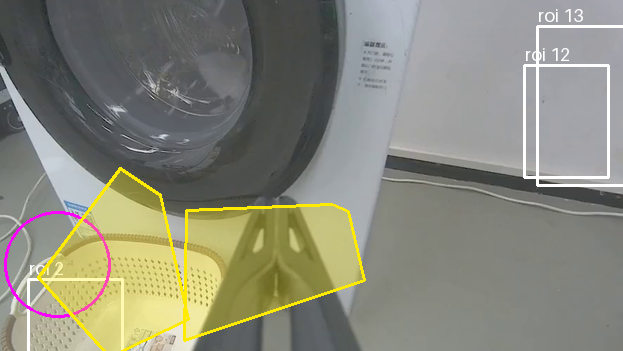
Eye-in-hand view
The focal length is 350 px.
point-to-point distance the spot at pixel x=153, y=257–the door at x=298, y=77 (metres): 0.44
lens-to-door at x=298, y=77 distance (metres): 0.33
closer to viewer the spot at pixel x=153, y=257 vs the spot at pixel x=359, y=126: spot at pixel x=359, y=126
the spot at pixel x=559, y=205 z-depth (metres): 0.94
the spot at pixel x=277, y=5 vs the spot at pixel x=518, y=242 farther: spot at pixel x=518, y=242
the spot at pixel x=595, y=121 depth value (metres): 0.85
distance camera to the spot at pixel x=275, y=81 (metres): 0.35
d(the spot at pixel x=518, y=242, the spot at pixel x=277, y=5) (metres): 0.79
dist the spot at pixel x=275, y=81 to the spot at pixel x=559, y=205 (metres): 0.91
